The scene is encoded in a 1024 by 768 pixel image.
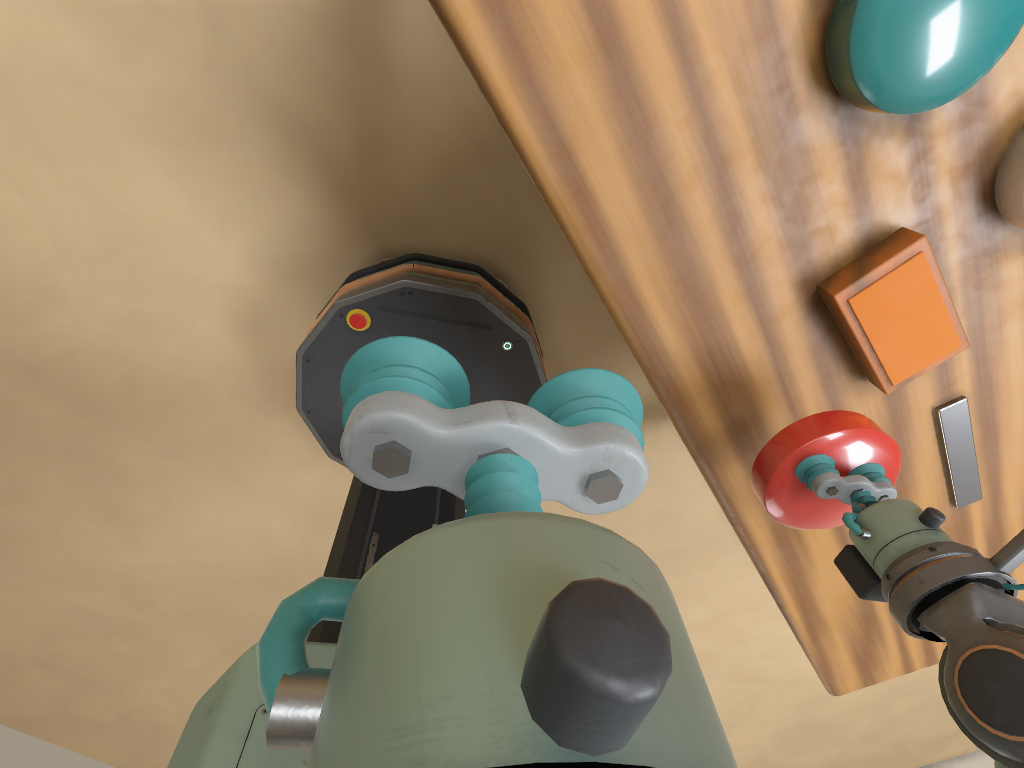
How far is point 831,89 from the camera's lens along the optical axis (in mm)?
373

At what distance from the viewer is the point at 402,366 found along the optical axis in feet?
0.383

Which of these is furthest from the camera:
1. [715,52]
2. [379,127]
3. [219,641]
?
[219,641]

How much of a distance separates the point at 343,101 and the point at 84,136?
0.539 meters

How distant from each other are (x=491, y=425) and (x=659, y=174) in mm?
360

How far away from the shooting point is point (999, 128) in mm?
394

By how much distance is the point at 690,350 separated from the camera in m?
0.484

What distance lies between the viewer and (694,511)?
1731 mm

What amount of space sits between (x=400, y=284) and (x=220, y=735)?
29.18 inches

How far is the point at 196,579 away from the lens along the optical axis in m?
1.764

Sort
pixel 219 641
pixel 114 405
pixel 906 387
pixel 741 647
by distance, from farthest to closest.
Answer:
pixel 741 647 > pixel 219 641 > pixel 114 405 > pixel 906 387

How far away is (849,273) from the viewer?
1.432 ft

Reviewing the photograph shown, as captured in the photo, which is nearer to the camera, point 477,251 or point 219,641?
point 477,251

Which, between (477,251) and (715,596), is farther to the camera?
(715,596)

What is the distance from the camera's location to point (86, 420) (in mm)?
1394

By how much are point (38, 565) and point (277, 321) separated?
51.85 inches

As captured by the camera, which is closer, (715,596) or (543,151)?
(543,151)

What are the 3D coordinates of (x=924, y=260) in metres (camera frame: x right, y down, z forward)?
(0.341, -0.102, 0.416)

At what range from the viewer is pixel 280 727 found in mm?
60

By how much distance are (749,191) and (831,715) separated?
3228 millimetres

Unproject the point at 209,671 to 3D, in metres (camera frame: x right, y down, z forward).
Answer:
(-1.242, 1.180, 2.063)

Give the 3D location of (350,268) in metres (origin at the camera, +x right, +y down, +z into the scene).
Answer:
(-0.390, -0.279, 1.212)

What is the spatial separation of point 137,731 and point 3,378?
1896 mm
